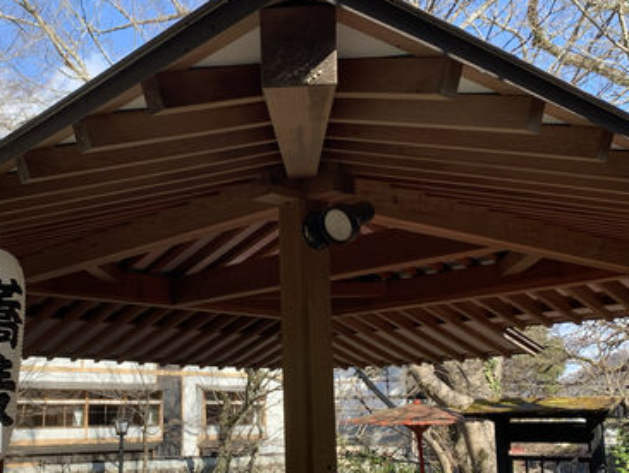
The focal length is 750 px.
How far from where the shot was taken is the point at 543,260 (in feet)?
20.4

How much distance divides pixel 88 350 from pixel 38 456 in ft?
51.4

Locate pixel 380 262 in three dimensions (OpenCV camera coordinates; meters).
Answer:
(0.48, 0.19, 5.65)

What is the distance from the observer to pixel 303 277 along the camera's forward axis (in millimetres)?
3797

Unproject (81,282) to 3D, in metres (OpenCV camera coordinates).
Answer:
(-1.94, 0.38, 6.02)

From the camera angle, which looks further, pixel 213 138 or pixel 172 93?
pixel 213 138

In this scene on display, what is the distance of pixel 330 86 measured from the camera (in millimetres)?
2295

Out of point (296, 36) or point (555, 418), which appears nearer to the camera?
point (296, 36)

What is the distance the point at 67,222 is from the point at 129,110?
5.63ft

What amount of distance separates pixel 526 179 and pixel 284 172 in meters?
1.18

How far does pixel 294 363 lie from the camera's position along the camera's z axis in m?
3.68

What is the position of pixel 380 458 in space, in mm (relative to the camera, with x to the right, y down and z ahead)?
(1802, 6131, 20757)

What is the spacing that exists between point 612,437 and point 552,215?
12.9m

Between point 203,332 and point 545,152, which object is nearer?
point 545,152

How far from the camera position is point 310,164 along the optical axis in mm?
3615

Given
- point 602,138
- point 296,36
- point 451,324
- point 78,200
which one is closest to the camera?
point 296,36

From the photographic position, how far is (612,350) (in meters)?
15.5

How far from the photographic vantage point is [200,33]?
2.27 meters

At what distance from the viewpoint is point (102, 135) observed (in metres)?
2.80

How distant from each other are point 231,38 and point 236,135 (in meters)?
0.95

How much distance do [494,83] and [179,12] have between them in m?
11.5

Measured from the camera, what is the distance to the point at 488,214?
175 inches

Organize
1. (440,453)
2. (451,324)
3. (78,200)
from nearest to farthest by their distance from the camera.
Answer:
1. (78,200)
2. (451,324)
3. (440,453)
